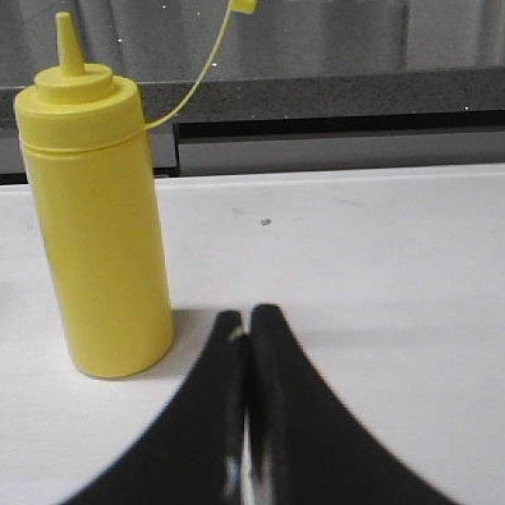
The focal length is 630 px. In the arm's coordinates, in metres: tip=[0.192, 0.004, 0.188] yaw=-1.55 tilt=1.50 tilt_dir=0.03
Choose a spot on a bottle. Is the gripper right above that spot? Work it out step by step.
Bottle: at (100, 238)
Spot straight below the gripper: below the image
Gap right in the image ≈ -0.085 m
Gap up in the image ≈ 0.187 m
Image right, in the arm's axes = (cos(yaw), sin(yaw)) = (cos(-1.55), sin(-1.55)) = (0.021, -1.000)
Image up, in the arm's axes = (-sin(yaw), cos(yaw)) = (1.000, 0.021)
Move = gap right × image right + gap up × image up = -0.085 × (0.021, -1.000) + 0.187 × (1.000, 0.021) = (0.185, 0.089) m
New position = tip + move = (0.192, 0.004) + (0.185, 0.089) = (0.377, 0.093) m
Length of the move = √(0.185² + 0.089²) = 0.205 m
Lined up (within 0.02 m)? 0.205 ≥ 0.02, so no
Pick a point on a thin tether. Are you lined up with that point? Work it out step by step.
Thin tether: at (242, 3)
Spot straight below the gripper: below the image
Gap right in the image ≈ -0.005 m
Gap up in the image ≈ 0.206 m
Image right, in the arm's axes = (cos(yaw), sin(yaw)) = (cos(-1.55), sin(-1.55)) = (0.021, -1.000)
Image up, in the arm's axes = (-sin(yaw), cos(yaw)) = (1.000, 0.021)
Move = gap right × image right + gap up × image up = -0.005 × (0.021, -1.000) + 0.206 × (1.000, 0.021) = (0.206, 0.009) m
New position = tip + move = (0.192, 0.004) + (0.206, 0.009) = (0.398, 0.013) m
Length of the move = √(0.206² + 0.009²) = 0.206 m
Lined up (within 0.02 m)? 0.206 ≥ 0.02, so no
